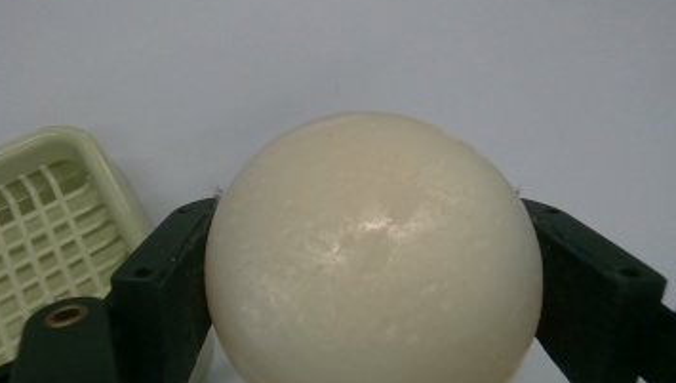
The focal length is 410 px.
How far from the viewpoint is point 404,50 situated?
0.826 ft

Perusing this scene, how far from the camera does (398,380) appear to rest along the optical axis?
6.3 cm

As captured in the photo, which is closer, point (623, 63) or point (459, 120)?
point (459, 120)

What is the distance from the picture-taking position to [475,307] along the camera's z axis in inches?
2.65

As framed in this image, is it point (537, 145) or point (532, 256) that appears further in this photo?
point (537, 145)

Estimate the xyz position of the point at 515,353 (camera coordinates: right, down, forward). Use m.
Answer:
(0.030, 0.028, 0.071)

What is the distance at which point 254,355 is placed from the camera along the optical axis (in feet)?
0.219

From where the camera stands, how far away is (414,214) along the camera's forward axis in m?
0.071

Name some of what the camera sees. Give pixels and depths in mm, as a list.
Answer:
- pale green plastic grid tray (8, 248): 157 mm

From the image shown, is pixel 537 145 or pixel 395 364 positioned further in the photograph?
pixel 537 145

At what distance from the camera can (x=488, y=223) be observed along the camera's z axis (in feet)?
0.242

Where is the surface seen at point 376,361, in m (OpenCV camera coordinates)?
(0.006, 0.026, 0.063)

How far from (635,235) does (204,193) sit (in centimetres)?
20.2

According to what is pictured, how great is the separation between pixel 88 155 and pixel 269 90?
0.100m

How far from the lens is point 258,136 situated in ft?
0.697

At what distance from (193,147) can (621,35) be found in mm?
272

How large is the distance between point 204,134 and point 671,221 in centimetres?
23.1

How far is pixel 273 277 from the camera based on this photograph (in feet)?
0.225
